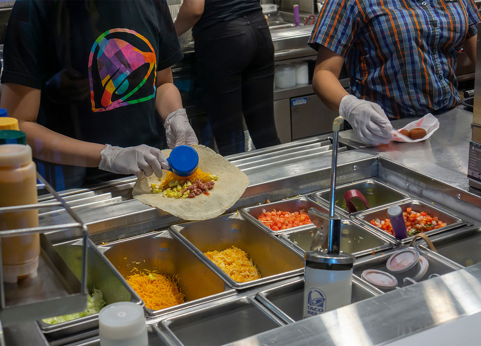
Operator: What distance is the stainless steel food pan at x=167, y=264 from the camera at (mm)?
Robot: approx. 1650 millimeters
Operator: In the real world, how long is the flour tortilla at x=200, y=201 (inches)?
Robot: approx. 11 inches
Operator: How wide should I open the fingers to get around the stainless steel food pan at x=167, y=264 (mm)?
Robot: approx. 177 millimeters
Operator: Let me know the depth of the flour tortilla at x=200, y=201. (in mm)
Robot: approx. 1730 millimeters
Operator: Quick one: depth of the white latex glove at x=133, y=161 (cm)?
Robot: approx. 178 centimeters
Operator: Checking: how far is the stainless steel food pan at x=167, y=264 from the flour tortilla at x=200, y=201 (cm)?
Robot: approx. 18 centimeters
